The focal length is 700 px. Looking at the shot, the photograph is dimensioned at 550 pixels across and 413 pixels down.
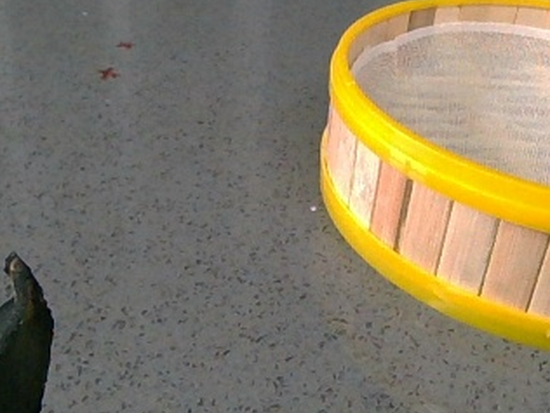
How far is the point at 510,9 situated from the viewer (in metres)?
0.398

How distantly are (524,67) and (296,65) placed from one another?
14.9cm

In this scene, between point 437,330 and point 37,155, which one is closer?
point 437,330

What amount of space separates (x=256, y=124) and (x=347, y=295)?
0.147m

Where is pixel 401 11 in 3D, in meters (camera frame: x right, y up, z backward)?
(0.070, 0.108, -0.378)

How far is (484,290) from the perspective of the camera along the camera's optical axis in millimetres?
263

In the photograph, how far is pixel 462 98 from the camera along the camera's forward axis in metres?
0.370

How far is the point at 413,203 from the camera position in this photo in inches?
10.48

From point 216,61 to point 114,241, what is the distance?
0.200 meters

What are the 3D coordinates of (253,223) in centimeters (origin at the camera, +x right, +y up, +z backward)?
(-1.0, -0.8, -32.2)

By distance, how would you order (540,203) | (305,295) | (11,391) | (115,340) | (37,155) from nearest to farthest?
(11,391) → (540,203) → (115,340) → (305,295) → (37,155)

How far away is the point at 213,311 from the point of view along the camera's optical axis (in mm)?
274

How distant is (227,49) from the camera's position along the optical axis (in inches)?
19.18

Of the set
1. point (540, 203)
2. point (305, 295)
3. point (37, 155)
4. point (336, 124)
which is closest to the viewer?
point (540, 203)

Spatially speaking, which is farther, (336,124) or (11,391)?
(336,124)

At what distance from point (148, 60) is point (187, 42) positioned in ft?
0.135

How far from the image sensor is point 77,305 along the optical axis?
27.4 centimetres

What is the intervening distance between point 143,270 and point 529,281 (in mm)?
152

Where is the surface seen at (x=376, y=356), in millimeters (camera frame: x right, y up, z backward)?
(38, -55, -260)

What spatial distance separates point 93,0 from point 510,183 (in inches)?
16.92

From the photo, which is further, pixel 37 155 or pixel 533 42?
pixel 533 42

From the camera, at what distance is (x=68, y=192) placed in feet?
1.103

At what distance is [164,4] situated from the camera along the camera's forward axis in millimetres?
563
